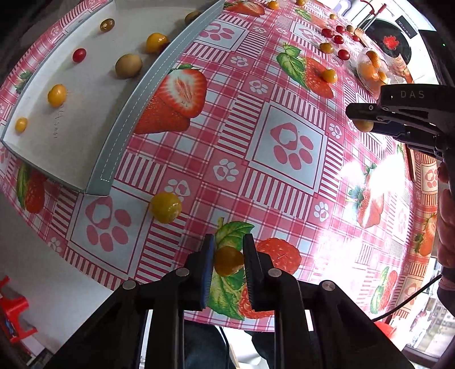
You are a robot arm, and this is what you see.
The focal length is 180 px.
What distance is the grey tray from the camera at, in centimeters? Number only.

11.4

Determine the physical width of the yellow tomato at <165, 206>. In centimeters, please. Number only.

2.2

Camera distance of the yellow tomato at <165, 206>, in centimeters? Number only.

11.1

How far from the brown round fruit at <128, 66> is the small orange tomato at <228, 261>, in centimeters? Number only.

18.1

